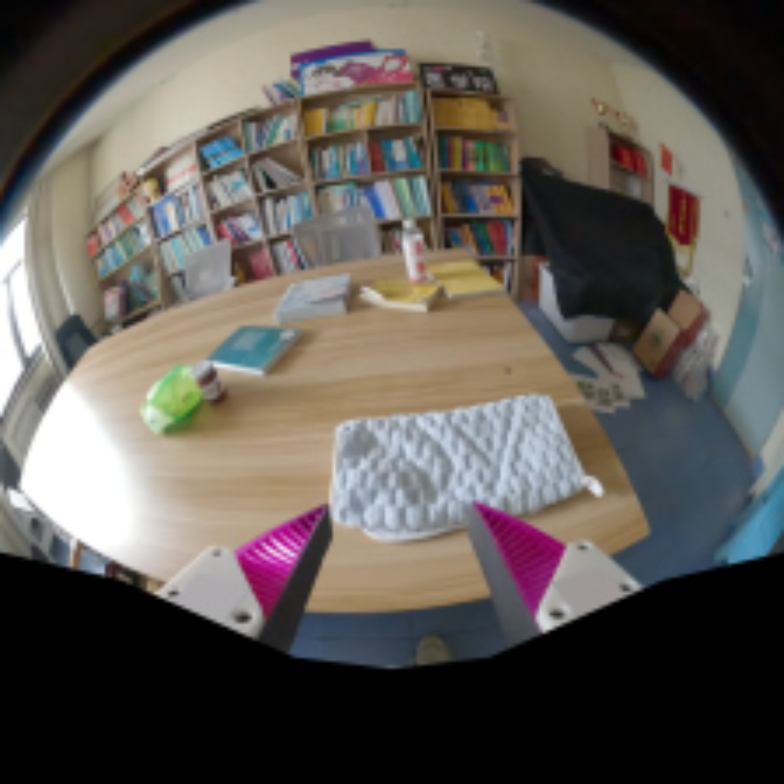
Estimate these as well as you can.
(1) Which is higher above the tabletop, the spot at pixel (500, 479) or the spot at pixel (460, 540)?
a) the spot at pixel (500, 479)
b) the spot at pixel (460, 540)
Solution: a
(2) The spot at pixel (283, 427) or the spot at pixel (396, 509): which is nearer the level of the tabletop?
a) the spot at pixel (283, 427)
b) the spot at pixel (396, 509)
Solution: a
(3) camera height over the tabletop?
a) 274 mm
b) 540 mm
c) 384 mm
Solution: c
